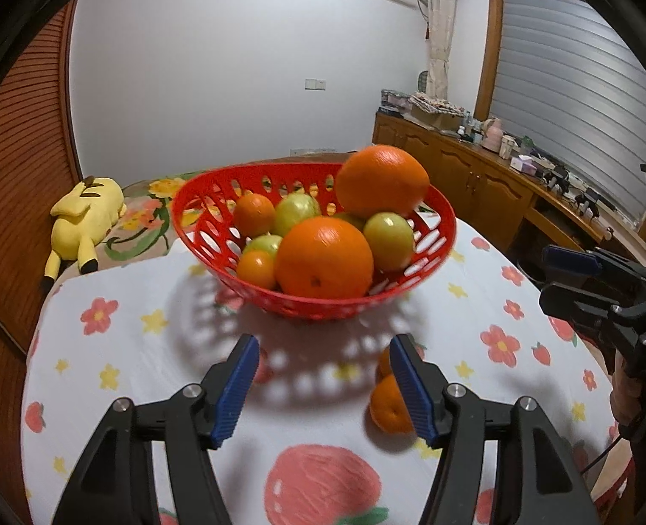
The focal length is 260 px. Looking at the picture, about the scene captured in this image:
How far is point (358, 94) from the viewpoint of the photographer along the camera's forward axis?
1838mm

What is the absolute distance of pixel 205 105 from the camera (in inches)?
58.13

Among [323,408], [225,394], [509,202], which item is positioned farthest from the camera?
[509,202]

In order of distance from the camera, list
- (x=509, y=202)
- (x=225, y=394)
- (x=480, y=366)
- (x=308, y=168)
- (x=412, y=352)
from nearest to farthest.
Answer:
(x=225, y=394), (x=412, y=352), (x=480, y=366), (x=308, y=168), (x=509, y=202)

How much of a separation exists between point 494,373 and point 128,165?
2243 millimetres

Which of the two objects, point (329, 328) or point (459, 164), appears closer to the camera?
point (329, 328)

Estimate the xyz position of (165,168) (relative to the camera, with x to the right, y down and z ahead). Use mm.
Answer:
(-1198, -726, 1633)

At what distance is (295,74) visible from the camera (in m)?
1.570

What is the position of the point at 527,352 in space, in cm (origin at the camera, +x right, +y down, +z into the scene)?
(22.8, 9.9, 21.2)

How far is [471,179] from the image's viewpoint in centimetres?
130.4

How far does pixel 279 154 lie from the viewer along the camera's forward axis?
1959 mm

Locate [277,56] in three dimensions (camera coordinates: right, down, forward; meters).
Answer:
(-0.330, -1.487, 1.422)

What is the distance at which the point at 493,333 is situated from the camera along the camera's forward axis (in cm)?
23.4

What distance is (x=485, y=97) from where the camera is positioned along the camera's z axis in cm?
135.1

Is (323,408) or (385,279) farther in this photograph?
(385,279)

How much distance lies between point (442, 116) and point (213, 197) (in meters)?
1.717

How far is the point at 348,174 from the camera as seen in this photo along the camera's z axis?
23.3cm

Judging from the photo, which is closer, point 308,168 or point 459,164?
point 308,168

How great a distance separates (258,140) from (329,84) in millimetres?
719

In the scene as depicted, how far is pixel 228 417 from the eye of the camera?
0.070 m

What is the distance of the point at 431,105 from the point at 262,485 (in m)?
1.899

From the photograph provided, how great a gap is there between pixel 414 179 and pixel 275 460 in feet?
0.822

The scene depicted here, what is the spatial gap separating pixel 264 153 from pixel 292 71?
70.2 centimetres
